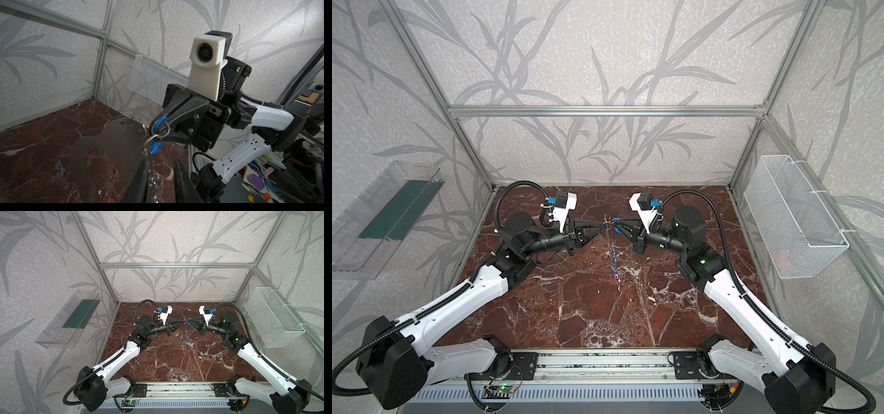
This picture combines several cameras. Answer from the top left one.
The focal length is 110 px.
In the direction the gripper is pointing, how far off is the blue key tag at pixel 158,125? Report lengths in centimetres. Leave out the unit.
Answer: 3.6
